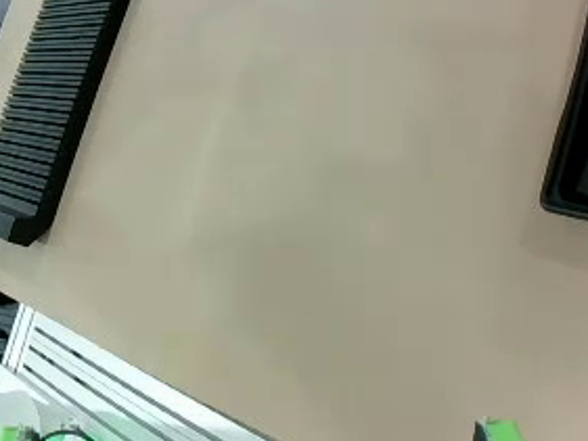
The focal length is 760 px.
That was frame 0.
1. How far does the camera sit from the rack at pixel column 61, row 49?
approximately 0.882 m
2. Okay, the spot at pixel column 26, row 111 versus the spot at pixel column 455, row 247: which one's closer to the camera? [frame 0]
the spot at pixel column 455, row 247
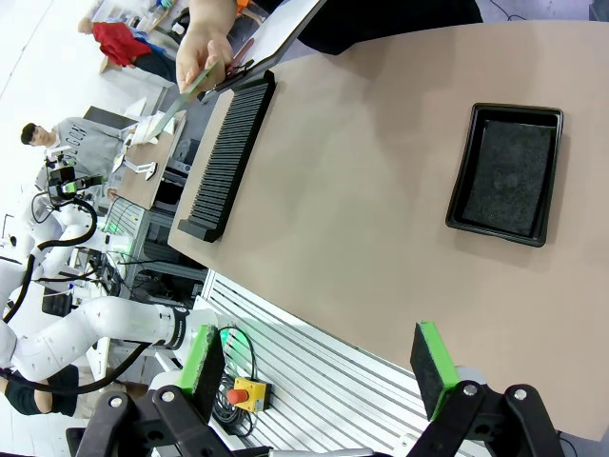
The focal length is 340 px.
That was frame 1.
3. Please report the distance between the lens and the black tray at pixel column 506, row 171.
approximately 0.401 m
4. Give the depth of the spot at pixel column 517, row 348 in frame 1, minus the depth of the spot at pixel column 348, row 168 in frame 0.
-0.238 m
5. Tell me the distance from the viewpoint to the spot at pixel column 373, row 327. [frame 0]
approximately 0.529 m
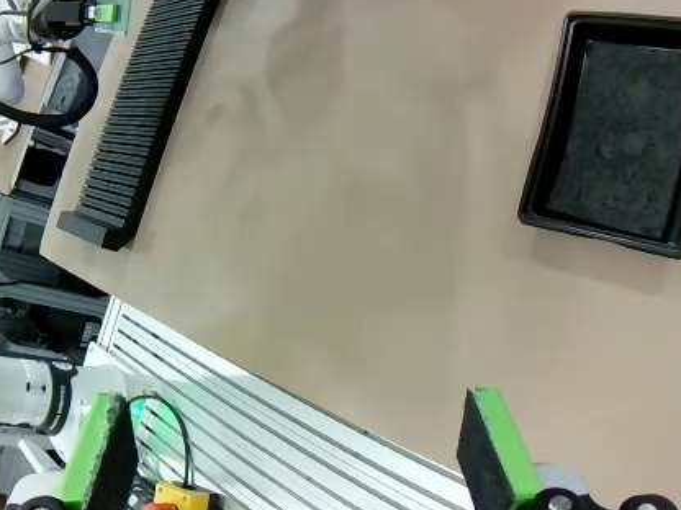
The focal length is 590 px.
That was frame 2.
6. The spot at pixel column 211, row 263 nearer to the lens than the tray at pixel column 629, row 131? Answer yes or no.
no
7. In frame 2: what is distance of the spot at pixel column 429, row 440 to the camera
approximately 0.476 m
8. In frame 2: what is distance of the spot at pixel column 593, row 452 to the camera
approximately 0.391 m
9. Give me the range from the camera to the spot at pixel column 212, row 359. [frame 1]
approximately 0.120 m
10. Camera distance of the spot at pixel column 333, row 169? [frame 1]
approximately 0.639 m
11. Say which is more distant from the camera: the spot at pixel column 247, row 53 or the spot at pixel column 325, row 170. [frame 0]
the spot at pixel column 247, row 53
